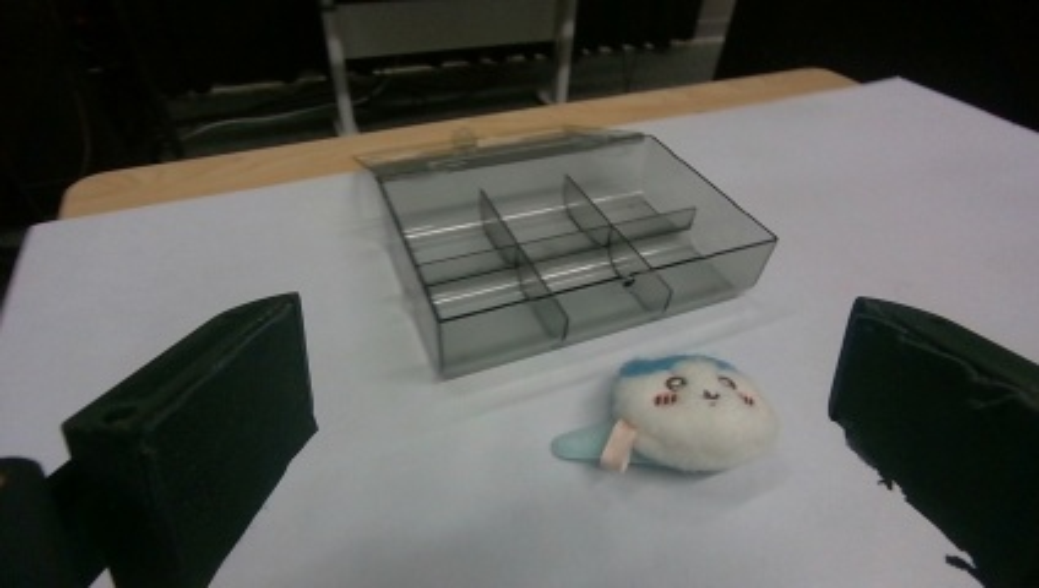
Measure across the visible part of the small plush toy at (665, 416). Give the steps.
Actual span ~ 4.5 cm
Edge pixels: (665, 358), (665, 464)
Apparent span = 464 - 358 = 106 px
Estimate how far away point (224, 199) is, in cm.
35.4
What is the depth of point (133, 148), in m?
1.385
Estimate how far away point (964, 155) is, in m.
0.464
